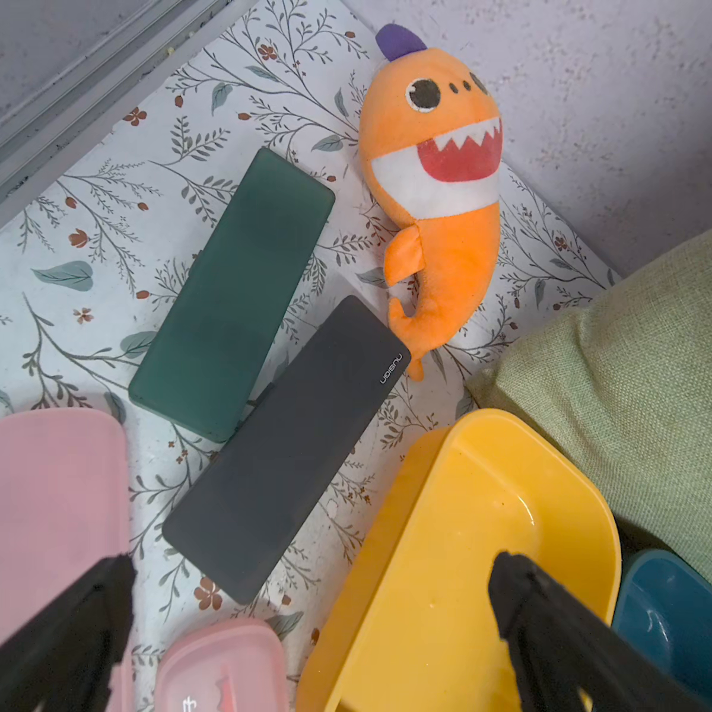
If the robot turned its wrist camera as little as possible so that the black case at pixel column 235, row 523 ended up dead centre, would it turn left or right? Left.
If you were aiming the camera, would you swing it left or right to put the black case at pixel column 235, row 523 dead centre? Left.
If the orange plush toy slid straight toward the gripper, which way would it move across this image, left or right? Left.
